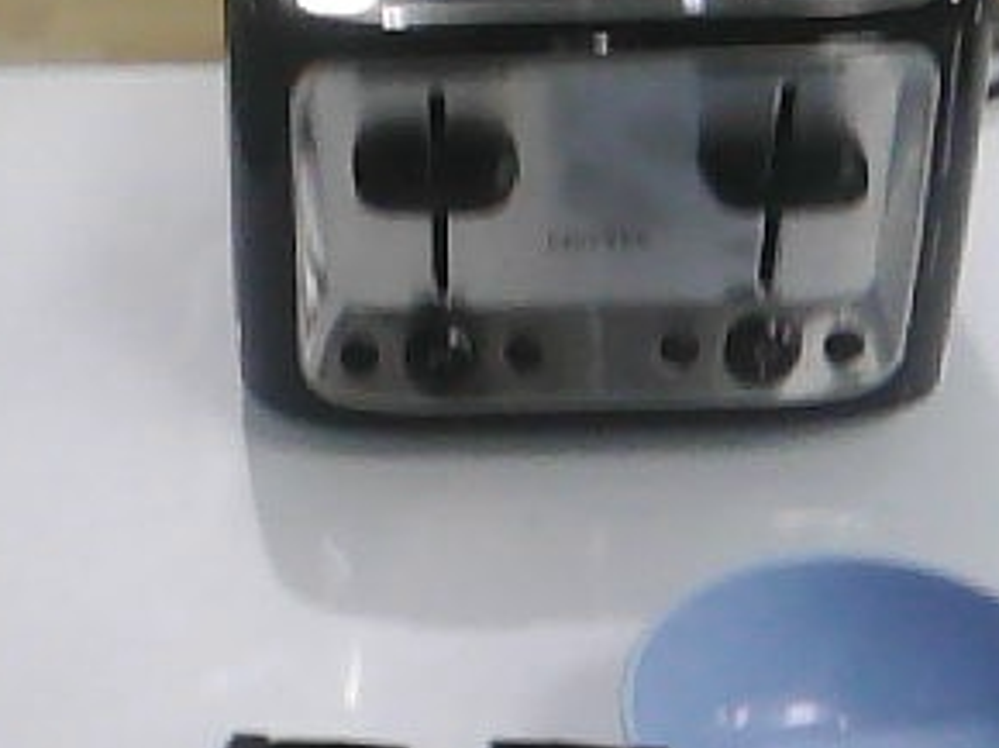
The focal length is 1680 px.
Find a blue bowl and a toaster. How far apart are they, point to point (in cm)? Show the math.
Blue bowl: at (887, 742), depth: about 51.1 cm
Toaster: at (604, 87), depth: about 55.0 cm
Offset in the image plane: about 22.2 cm
Depth offset = 55.0 - 51.1 = 3.9 cm
Straight-line distance = sqrt(offset in the image plane^2 + depth offset^2) = sqrt(22.2^2 + 3.9^2) = 22.5 cm
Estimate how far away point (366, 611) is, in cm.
57.4
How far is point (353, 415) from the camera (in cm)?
62.4
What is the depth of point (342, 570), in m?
0.591
